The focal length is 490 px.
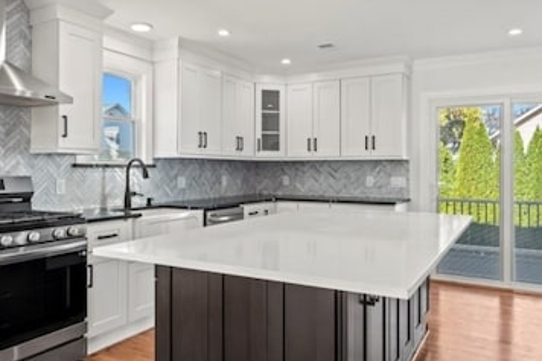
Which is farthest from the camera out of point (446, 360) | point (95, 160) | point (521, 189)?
point (521, 189)

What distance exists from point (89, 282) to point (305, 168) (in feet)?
11.9

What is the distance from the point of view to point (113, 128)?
443cm

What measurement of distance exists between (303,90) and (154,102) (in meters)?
2.01

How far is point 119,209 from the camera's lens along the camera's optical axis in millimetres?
4051

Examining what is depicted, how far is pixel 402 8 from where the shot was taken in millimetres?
3752

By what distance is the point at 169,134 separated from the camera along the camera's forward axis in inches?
186

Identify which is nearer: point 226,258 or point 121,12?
point 226,258

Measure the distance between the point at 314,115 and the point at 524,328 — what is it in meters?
3.13

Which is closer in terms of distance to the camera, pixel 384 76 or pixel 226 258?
pixel 226 258

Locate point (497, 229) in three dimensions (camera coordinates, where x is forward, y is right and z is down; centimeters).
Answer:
(537, 244, 52)

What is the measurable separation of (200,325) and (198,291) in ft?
0.50

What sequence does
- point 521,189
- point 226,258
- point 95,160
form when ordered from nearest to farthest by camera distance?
point 226,258 → point 95,160 → point 521,189

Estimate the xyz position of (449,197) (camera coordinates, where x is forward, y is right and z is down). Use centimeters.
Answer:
(557, 201, 18)

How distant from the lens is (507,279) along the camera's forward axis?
531cm

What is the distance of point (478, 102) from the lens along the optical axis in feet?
17.7

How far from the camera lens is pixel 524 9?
12.5ft

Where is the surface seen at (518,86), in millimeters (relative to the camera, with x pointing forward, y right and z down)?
(5131, 2575, -990)

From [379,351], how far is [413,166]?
3.61 m

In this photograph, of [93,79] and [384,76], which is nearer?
[93,79]

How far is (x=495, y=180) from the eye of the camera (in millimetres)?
5370

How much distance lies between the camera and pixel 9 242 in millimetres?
2707

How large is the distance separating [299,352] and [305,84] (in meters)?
4.41
